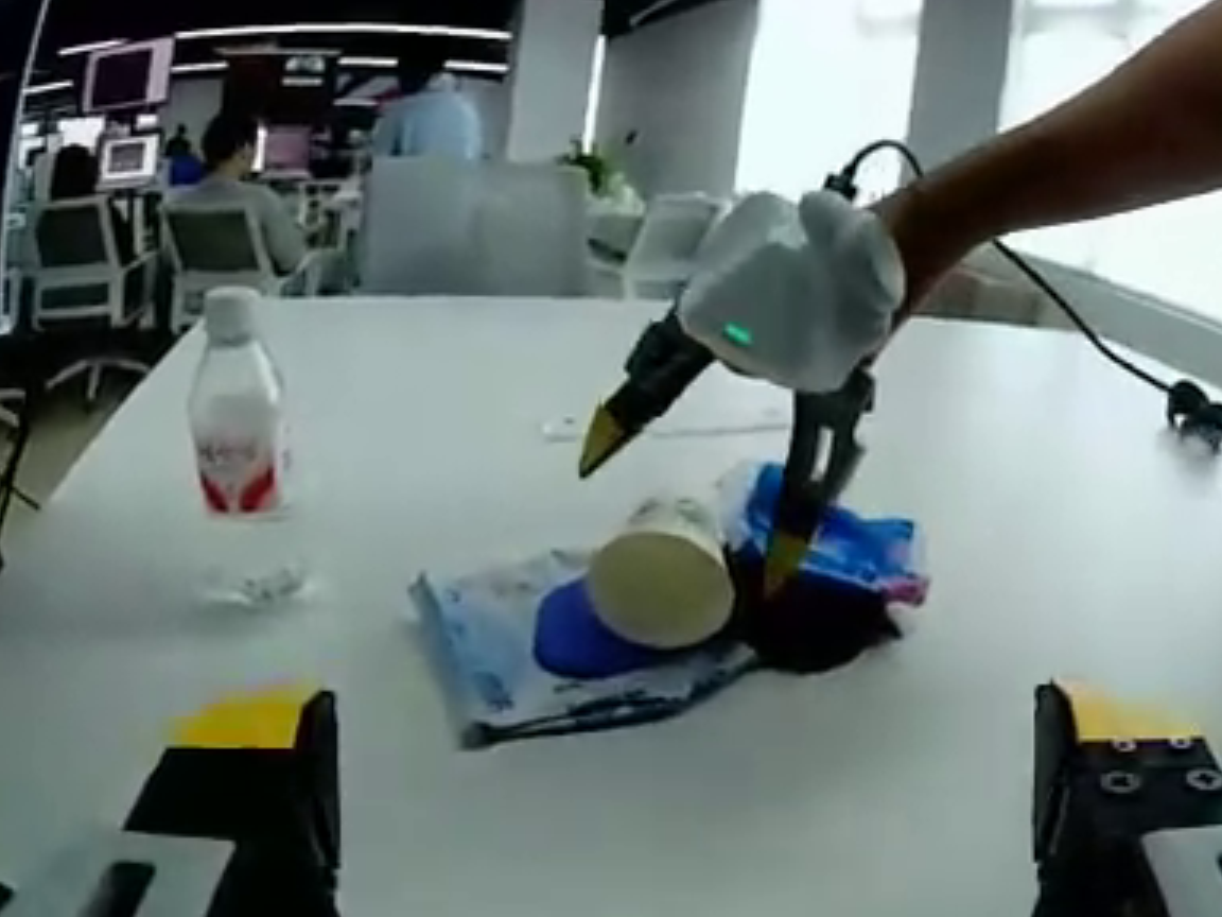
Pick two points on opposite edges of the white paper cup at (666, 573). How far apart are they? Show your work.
Actual span ≈ 7.0 cm
Edge pixels: (591, 590), (724, 560)
Span in the image = √((724 − 591)² + (590 − 560)²) = 136 px
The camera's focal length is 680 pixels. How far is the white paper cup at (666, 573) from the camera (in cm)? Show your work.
Depth = focal length × actual span / span in the image = 680 × 7.0 / 136 = 35.0 cm
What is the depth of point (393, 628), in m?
0.34
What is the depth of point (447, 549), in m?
0.42
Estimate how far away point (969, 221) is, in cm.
28.1
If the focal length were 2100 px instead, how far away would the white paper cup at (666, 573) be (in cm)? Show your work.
Depth = focal length × actual span / span in the image = 2100 × 7.0 / 136 = 108.1 cm
